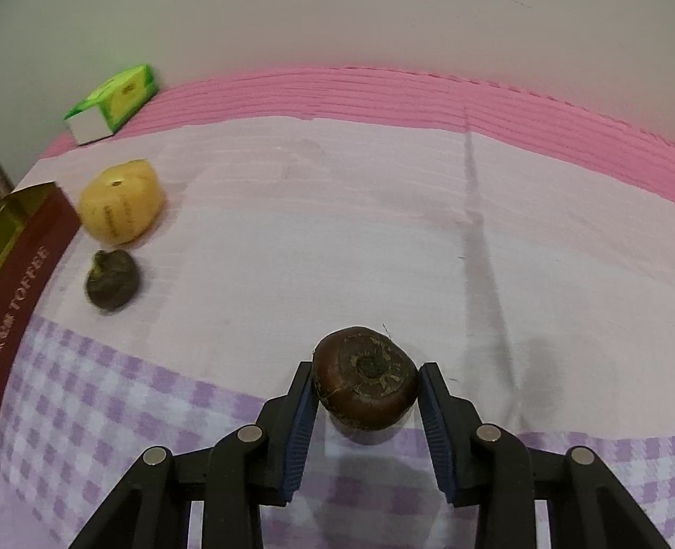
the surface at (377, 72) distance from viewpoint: 32.3 cm
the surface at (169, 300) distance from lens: 16.7 cm
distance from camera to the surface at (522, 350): 12.9 cm
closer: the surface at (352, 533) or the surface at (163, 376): the surface at (352, 533)
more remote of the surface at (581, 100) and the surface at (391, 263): the surface at (581, 100)
